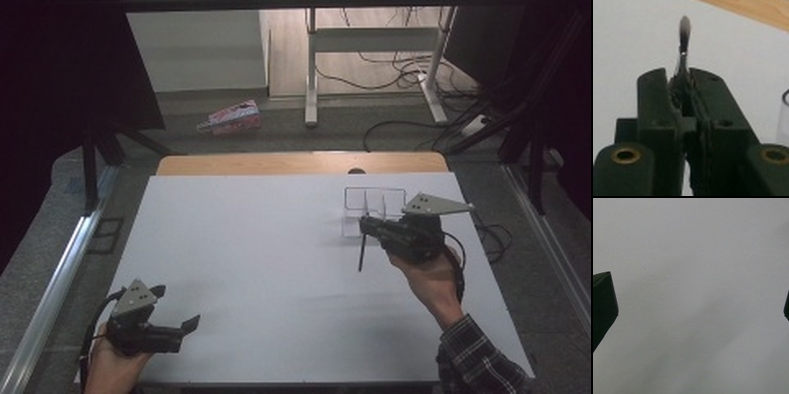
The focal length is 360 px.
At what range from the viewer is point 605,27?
0.459 metres

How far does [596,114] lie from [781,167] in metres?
0.300

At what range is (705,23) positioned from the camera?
1.485 ft

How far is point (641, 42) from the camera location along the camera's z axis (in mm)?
433

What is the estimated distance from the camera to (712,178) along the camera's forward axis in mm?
81

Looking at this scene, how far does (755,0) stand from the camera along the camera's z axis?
524 millimetres

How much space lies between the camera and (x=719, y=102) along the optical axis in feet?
0.300

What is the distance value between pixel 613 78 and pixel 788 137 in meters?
0.221

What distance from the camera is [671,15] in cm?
47.2

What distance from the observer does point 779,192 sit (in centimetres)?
6.4

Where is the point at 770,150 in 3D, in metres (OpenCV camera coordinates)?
(0.016, 0.011, 0.077)

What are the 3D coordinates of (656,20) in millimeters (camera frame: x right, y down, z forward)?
(-46, -102, 465)

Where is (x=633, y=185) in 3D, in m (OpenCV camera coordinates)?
(-0.011, 0.016, 0.064)

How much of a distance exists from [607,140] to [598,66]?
112mm

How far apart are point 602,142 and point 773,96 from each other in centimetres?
16.9

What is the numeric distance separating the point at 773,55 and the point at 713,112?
33.1cm

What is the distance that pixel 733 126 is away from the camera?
0.267ft

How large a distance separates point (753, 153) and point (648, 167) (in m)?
0.022
